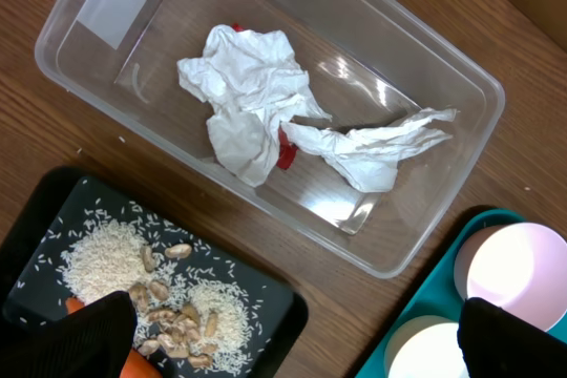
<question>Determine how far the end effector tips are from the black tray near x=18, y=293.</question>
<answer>36.6 centimeters</answer>
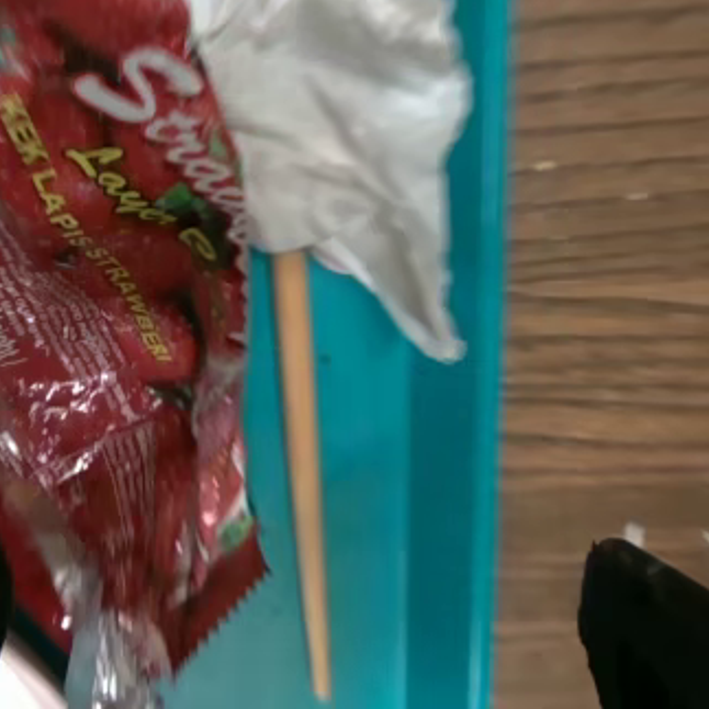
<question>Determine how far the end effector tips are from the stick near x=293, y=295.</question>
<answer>6.8 centimeters</answer>
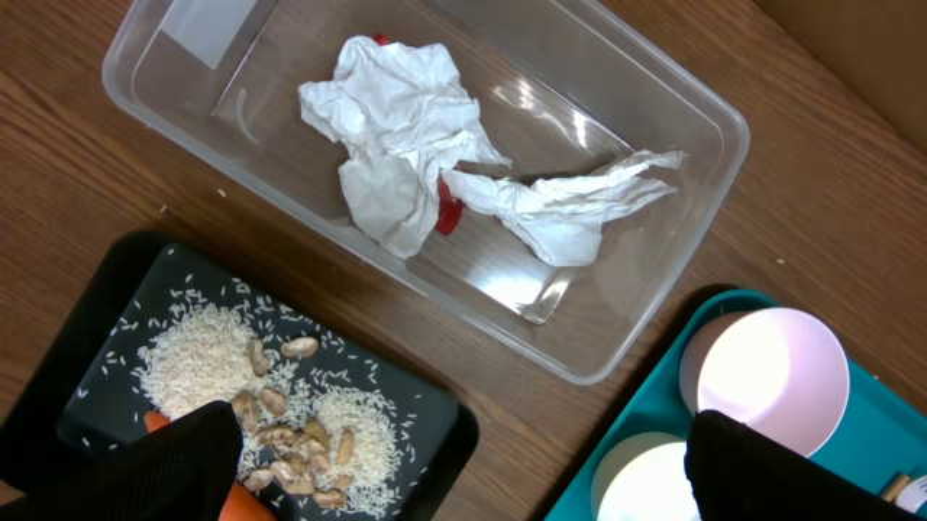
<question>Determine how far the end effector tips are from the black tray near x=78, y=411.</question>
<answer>36.8 centimeters</answer>
